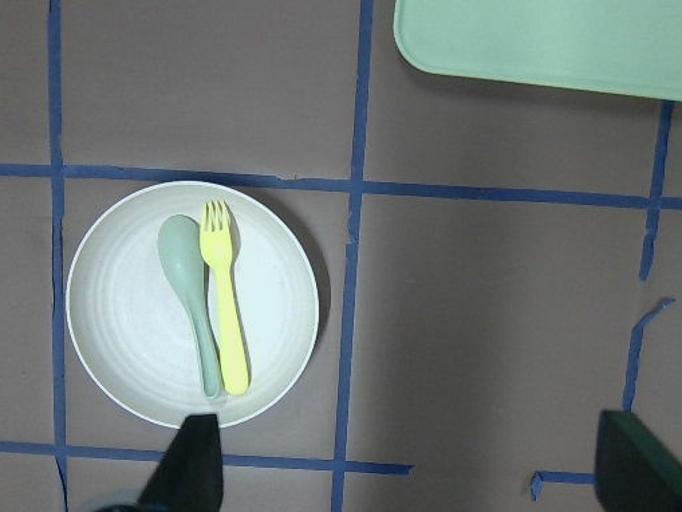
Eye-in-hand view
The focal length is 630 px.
* **viewer distance to the plate at <125, 321>:** 519mm.
* **distance from camera to the point at <291, 243>:** 505mm.
* **the point at <445, 272> depth from viewpoint:** 506mm.
* **the point at <401, 93> distance from viewpoint:** 487mm.
